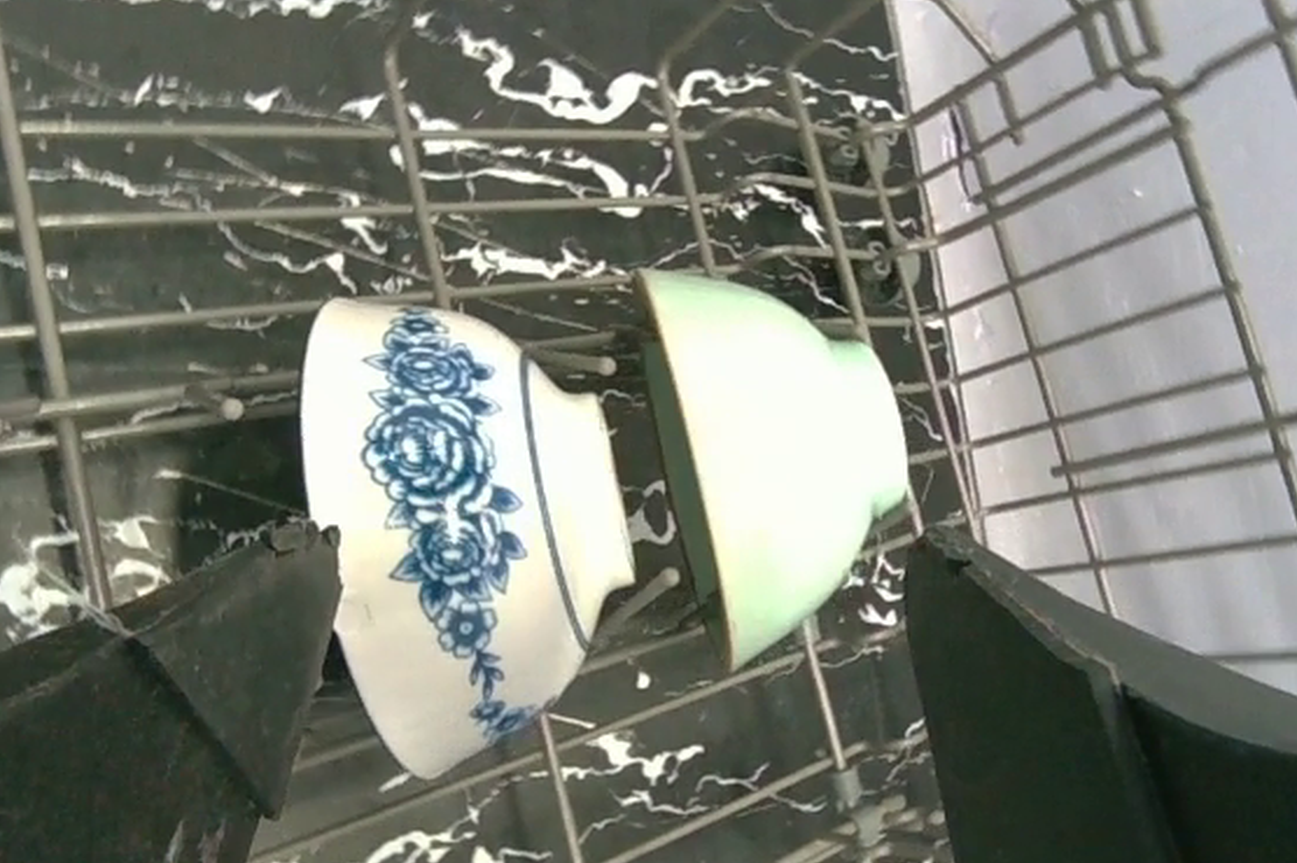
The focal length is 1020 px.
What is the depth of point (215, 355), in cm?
30.9
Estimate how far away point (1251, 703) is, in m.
0.082
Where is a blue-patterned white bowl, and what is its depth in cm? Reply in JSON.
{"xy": [456, 453], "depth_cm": 20.7}
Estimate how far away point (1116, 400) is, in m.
0.383
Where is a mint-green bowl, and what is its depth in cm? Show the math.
Pixel: (770, 395)
Edge pixels: (745, 288), (819, 604)
Apparent span = sqrt((819 - 745)^2 + (604 - 288)^2) = 325 px
Real span: about 8.9 cm
Distance from the camera = focal length * real span / apparent span = 1020 * 8.9 / 325 = 27.9 cm
